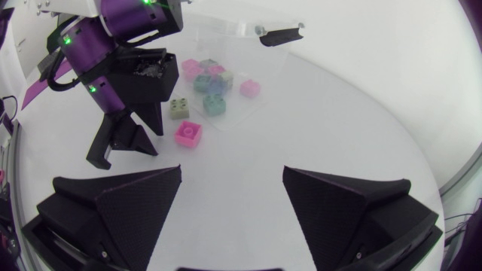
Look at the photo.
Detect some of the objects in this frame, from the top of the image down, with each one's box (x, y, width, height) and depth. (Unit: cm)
1. clear plastic container: [163, 0, 138, 130], 13.4 cm
2. pink toy brick: [182, 59, 18, 13], 22.1 cm
3. teal toy brick: [199, 59, 19, 10], 20.3 cm
4. pink toy brick: [207, 65, 19, 13], 20.5 cm
5. teal toy brick: [203, 94, 23, 23], 28.5 cm
6. teal toy brick: [170, 98, 20, 22], 27.6 cm
7. pink toy brick: [175, 121, 28, 27], 23.9 cm

